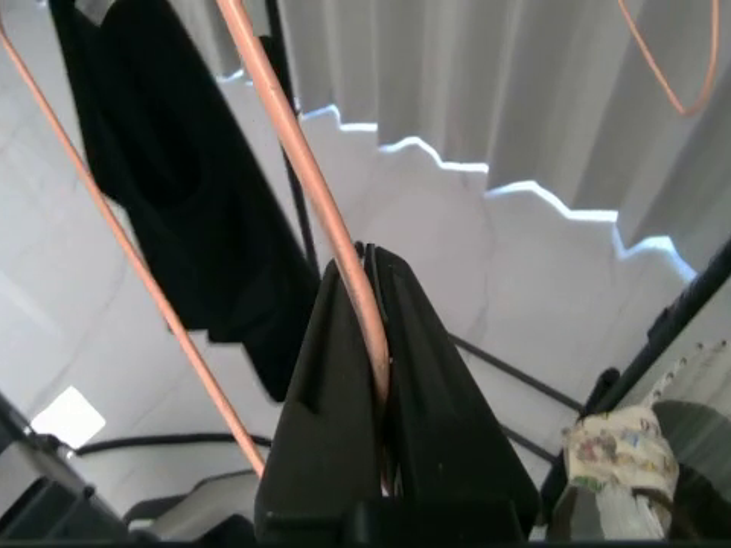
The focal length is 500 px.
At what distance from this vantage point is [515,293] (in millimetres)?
1351

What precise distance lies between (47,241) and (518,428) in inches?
59.04

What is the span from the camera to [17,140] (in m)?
1.82

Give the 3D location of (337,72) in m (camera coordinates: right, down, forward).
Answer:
(-0.098, -0.679, 1.656)

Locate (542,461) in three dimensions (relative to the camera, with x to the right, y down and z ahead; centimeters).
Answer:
(38.0, 40.6, 109.7)

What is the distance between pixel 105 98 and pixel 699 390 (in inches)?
36.30

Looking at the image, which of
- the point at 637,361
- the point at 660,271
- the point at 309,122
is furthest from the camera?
the point at 309,122

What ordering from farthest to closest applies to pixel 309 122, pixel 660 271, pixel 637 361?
pixel 309 122
pixel 660 271
pixel 637 361

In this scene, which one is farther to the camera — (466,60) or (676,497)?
(466,60)

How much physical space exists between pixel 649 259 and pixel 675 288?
10.0cm

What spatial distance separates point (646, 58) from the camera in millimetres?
1111

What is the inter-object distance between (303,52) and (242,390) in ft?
3.79

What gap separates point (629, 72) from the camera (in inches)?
45.10

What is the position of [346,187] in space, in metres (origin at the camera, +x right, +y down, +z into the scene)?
(-0.067, -0.281, 1.619)

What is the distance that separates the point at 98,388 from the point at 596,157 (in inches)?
56.32

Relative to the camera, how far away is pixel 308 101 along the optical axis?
6.024 ft

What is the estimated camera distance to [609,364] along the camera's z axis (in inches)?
47.98

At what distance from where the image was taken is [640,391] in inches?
33.79

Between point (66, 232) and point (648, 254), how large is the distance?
1743 millimetres

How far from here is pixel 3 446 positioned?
0.43 metres

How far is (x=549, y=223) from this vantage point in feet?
4.82

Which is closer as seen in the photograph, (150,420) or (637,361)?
(637,361)
